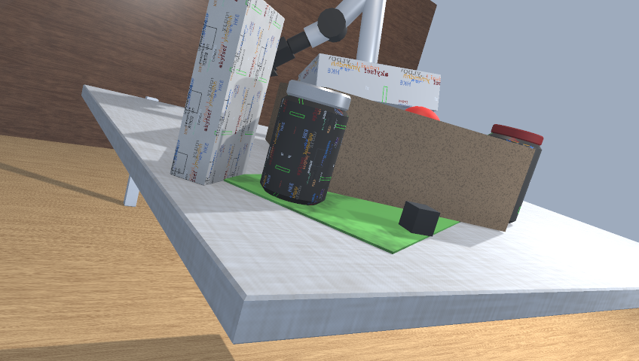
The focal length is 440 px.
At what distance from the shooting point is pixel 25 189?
2.216 m

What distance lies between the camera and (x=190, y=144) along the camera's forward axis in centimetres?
40.1

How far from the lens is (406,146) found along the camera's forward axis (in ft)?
1.782

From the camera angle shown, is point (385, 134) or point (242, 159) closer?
point (242, 159)

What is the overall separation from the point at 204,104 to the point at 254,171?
161 millimetres

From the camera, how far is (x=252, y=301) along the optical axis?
0.219m

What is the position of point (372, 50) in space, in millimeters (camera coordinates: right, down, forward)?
(130, -320, 1066)

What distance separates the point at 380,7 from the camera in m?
1.053

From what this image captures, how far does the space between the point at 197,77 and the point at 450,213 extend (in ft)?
1.207

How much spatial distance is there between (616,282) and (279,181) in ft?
1.316

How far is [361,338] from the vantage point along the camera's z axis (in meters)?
1.678

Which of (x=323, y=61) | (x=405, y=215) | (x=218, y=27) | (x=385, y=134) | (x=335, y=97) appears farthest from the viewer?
(x=323, y=61)

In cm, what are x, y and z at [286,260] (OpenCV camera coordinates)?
(-2.1, 5.1, 27.9)

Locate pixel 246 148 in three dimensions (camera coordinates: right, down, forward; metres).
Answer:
(-0.080, -0.035, 0.477)

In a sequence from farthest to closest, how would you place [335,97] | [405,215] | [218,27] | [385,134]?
[385,134]
[405,215]
[335,97]
[218,27]

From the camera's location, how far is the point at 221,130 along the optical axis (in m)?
0.404

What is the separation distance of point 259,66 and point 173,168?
0.440ft

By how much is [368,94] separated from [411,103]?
3.17 inches

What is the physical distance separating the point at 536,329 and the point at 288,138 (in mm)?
2362

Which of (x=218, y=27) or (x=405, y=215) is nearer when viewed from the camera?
(x=218, y=27)

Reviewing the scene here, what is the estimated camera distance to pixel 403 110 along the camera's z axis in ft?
1.744

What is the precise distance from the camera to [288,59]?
1.150 m
